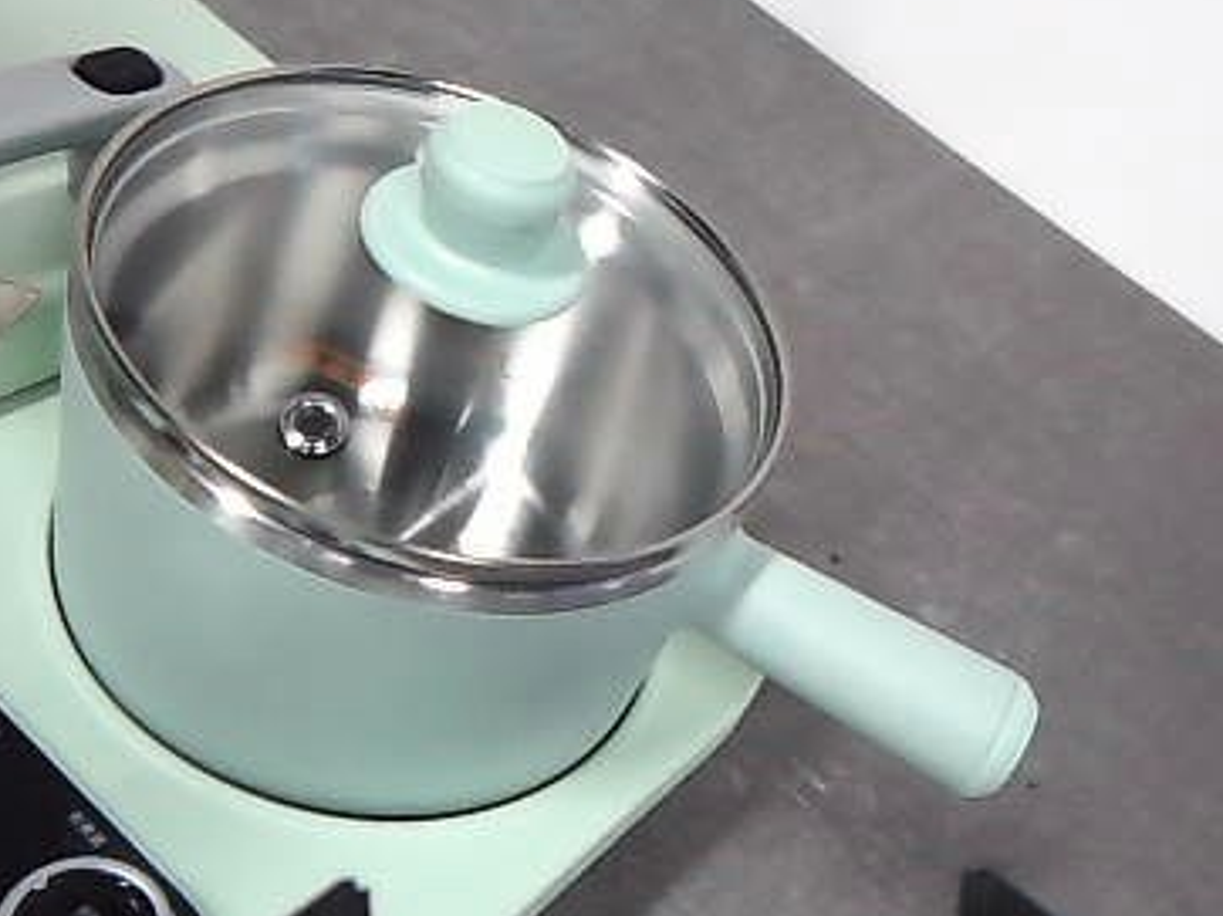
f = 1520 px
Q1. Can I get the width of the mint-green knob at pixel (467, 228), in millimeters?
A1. 43 mm

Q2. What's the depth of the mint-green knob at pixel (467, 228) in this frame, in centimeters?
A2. 30.8 cm

